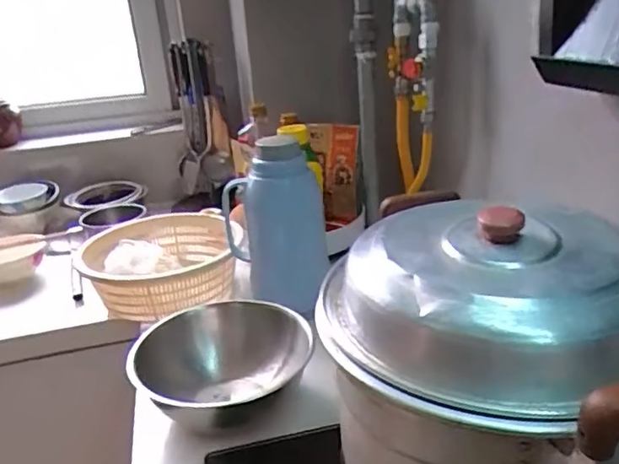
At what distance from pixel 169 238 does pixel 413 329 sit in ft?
2.704

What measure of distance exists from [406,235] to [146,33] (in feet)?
4.295

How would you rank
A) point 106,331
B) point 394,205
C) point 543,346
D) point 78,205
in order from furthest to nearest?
point 78,205, point 106,331, point 394,205, point 543,346

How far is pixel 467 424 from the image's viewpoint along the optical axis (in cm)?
32.2

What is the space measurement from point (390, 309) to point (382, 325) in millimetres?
13

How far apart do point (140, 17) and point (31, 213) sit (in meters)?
0.607

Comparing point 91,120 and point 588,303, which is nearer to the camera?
point 588,303

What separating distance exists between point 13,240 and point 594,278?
3.665ft

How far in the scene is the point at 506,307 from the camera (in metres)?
0.342

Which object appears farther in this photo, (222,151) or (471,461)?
(222,151)

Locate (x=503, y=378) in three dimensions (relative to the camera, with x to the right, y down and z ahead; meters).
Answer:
(0.120, 0.090, 0.345)

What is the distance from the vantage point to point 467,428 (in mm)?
324

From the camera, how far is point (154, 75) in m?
1.527

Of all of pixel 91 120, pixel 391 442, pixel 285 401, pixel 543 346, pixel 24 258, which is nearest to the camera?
pixel 543 346

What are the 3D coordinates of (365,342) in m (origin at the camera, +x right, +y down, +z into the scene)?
(0.040, 0.079, 0.397)

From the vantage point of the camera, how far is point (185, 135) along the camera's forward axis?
1421 millimetres

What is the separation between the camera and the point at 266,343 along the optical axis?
2.411 ft

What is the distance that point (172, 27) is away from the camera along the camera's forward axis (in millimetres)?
1520

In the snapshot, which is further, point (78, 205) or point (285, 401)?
point (78, 205)

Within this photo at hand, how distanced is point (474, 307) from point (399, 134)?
0.792 m

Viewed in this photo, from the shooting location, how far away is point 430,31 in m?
0.943

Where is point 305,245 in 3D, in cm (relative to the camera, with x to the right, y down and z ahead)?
(-0.7, 2.4, 96.5)

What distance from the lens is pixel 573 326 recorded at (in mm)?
333
